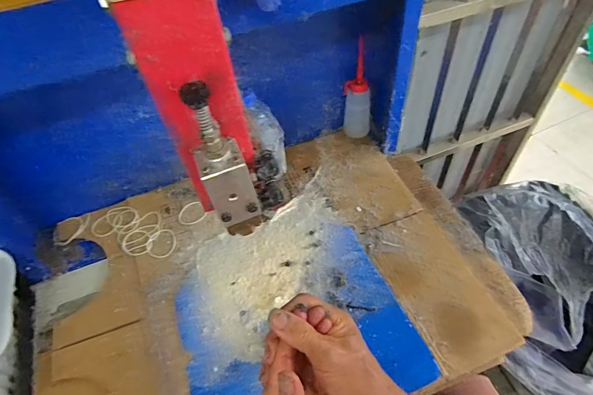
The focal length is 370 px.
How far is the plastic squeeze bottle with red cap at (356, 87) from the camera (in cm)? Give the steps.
Edge pixels: (360, 36), (358, 139)
True size ≈ 19.2 cm
Size in pixels = √((360 - 358)² + (139 - 36)²) = 103 px
Depth = focal length · true size / size in pixels = 370 · 19.2 / 103 = 69.0 cm
